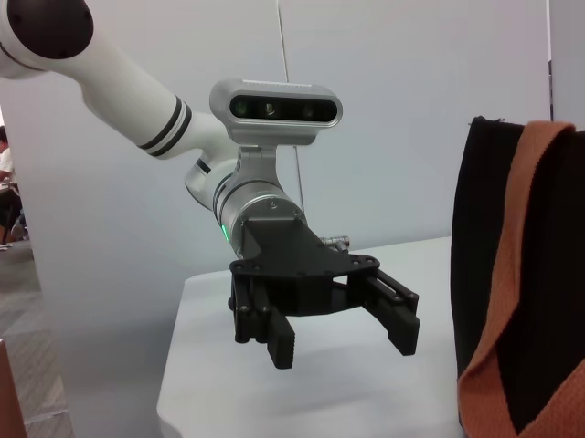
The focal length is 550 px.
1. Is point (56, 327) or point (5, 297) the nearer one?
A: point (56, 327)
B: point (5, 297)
A
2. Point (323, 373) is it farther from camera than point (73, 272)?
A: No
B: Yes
A
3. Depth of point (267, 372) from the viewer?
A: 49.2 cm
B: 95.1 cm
A
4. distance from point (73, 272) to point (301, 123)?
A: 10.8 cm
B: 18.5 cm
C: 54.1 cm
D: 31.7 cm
C
